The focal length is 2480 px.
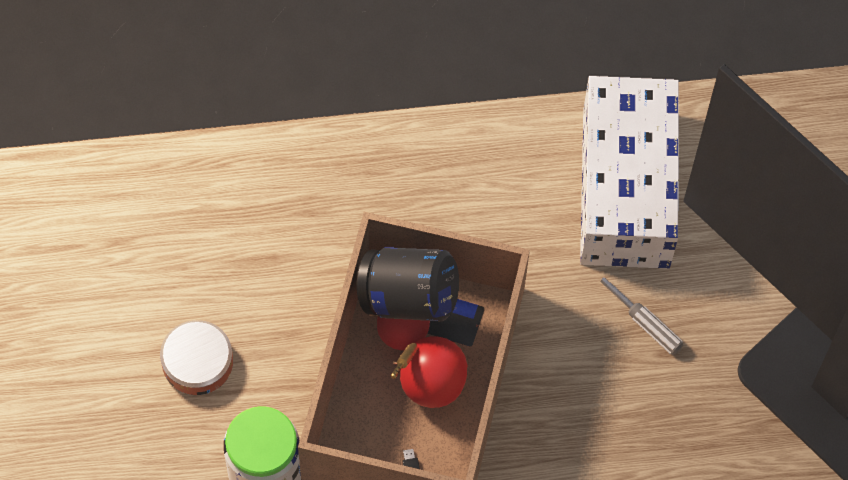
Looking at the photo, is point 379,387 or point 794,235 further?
point 379,387

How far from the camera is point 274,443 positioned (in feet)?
9.194

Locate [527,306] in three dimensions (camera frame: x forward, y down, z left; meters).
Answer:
(2.998, 0.080, -0.125)

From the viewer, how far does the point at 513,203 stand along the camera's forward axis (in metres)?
3.052

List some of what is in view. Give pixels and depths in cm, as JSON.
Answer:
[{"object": "box", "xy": [630, 172], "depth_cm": 296.6}]

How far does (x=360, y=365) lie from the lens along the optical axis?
2.962 m

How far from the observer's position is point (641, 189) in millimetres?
2957

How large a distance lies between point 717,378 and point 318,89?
1140mm

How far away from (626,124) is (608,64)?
94.4 cm

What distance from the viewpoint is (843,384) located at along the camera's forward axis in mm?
2871

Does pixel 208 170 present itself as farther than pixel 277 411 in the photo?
Yes

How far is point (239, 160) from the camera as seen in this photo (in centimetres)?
307.0

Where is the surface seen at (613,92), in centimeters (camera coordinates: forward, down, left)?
(300.8, -17.9, -23.0)

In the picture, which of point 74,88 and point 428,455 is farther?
point 74,88

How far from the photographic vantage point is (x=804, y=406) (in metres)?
2.942

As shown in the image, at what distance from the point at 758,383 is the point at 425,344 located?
1.325 ft

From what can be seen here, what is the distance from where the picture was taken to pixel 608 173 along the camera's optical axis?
2965mm

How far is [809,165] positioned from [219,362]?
751mm
